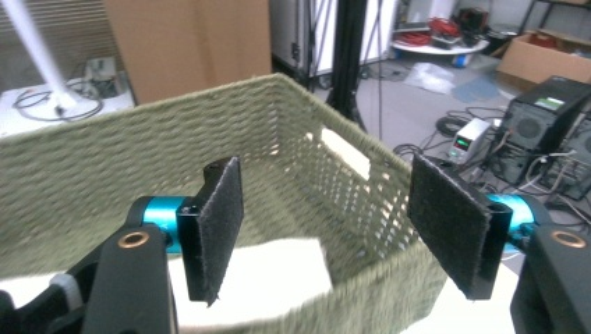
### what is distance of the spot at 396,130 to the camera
1.71 meters

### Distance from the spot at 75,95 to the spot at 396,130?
1.83 meters

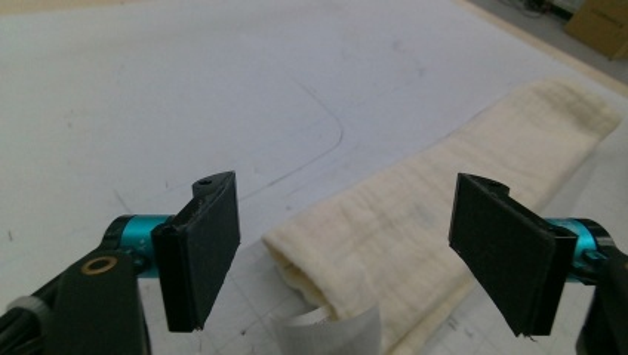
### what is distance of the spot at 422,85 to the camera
0.29 meters

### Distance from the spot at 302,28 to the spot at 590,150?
0.26 meters

